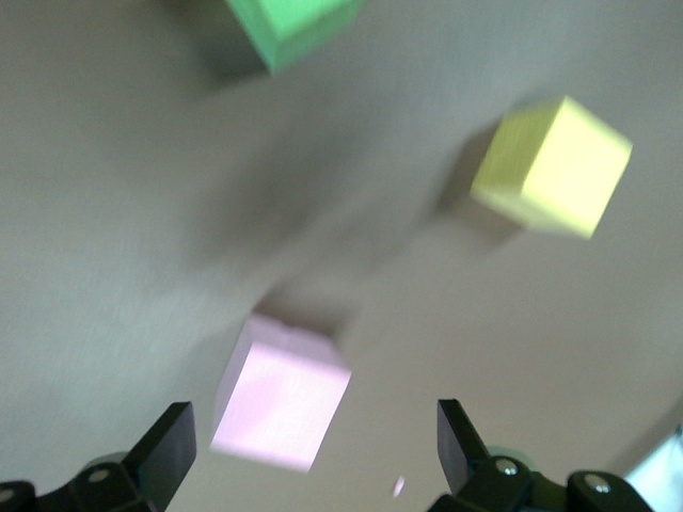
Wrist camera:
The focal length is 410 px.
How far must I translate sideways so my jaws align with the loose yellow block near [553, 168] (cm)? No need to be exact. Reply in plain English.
To line the gripper up with the loose yellow block near [553, 168], it needs to move 14 cm to the right.
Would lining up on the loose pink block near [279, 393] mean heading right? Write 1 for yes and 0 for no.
0
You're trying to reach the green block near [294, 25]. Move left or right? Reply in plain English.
To line up with the green block near [294, 25], the gripper must shift left.
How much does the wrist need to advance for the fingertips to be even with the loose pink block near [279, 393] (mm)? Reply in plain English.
For the fingertips to be even with the loose pink block near [279, 393], the arm must advance 61 mm.
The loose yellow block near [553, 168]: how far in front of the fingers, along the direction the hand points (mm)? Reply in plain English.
The loose yellow block near [553, 168] lies ahead of the gripper tips, along the gripper axis, by 98 mm.
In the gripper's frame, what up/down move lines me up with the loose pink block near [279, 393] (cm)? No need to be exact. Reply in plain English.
The TCP, moving up or down in the gripper's own frame to center on the loose pink block near [279, 393], needs to go 2 cm down.
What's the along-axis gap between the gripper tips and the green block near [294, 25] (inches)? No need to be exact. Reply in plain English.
The remaining forward travel before the fingers are even with the green block near [294, 25] is 2 in.
